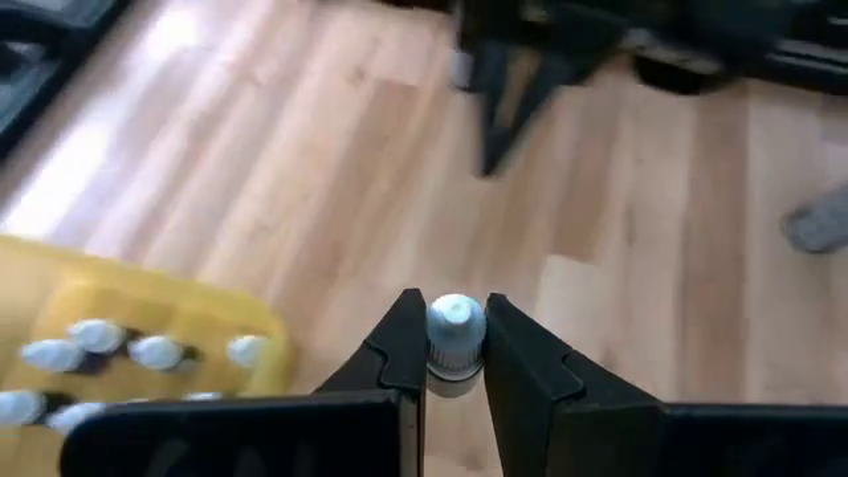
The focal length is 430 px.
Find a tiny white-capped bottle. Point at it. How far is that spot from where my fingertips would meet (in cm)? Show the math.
Where the fingertips would meet: pixel (467, 317), depth ≈ 11.0 cm
Tiny white-capped bottle: pixel (157, 351), depth ≈ 23.2 cm
Ahead = object depth - fingertip depth = 23.2 - 11.0 = 12.2 cm
Right of the fingertips ≈ -15.7 cm
Down from the fingertips ≈ 4.0 cm
Total distance = sqrt(ahead^2 + right^2 + down^2) = sqrt(12.2^2 + (-15.7)^2 + 4.0^2) = 20.3 cm
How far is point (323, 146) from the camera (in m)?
0.333
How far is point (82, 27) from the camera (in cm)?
36.3
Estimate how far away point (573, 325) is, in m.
0.280
